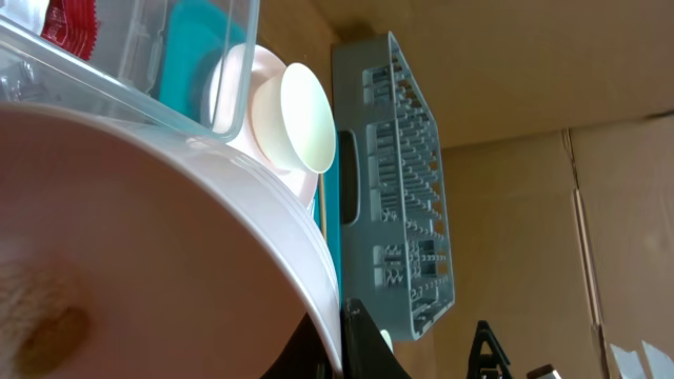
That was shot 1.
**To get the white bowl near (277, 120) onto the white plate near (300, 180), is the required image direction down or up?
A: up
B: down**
B: down

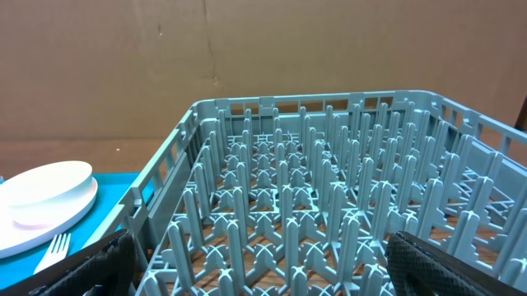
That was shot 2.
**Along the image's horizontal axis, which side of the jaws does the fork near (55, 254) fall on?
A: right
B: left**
B: left

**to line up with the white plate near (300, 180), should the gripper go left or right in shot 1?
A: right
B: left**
B: left

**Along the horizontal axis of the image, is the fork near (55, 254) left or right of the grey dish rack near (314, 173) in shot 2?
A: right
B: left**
B: left

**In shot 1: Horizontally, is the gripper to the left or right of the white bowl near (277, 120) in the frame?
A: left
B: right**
B: right

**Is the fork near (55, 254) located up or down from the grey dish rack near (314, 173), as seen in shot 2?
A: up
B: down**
B: down

